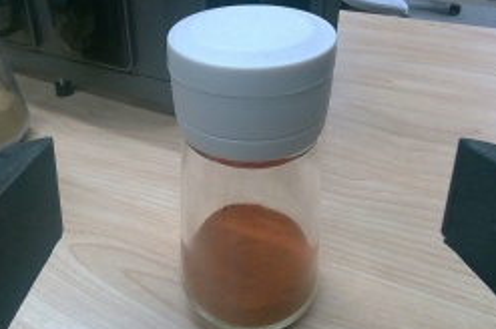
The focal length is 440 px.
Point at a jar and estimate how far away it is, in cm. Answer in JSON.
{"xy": [252, 51], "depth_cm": 12.4}
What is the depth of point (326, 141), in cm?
30.7
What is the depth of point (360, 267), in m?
0.21
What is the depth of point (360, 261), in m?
0.22
